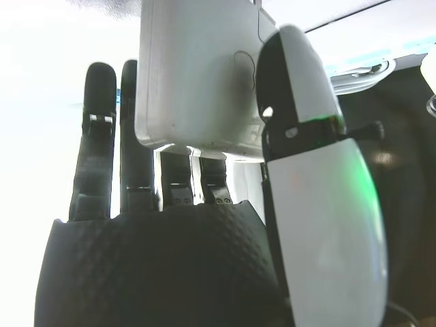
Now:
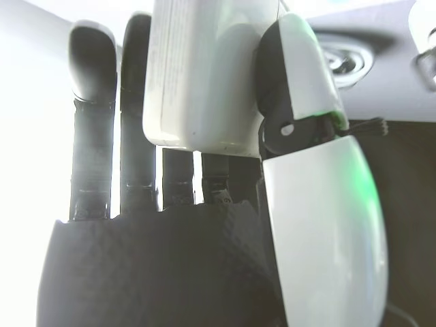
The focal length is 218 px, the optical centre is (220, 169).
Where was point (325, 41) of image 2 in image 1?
hidden
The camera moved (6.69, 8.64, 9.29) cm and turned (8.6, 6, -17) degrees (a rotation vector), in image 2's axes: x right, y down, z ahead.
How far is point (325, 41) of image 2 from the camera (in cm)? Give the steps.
Match in image 1: hidden, so can't triangulate
Estimated depth ≈ 20.9 cm
